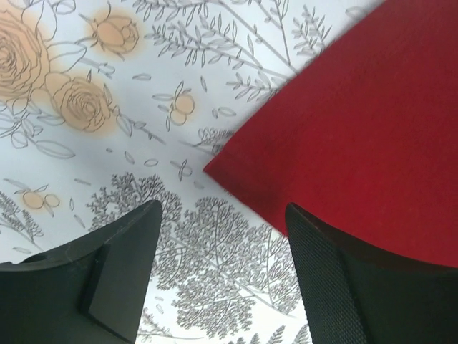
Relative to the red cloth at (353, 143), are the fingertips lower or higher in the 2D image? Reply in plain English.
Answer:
In the 2D image, the fingertips appear lower than the red cloth at (353, 143).
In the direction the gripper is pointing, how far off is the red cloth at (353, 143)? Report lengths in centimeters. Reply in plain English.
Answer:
Along where the gripper points, the separation between its tips and the red cloth at (353, 143) is 2.9 centimeters.
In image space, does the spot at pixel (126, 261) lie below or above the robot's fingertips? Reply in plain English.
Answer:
The spot at pixel (126, 261) appears below the robot's fingertips in the photo.
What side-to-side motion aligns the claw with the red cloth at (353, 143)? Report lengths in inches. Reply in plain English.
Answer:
Seen from the wrist camera, the red cloth at (353, 143) is offset from the fingertips by 2.8 inches to the right.
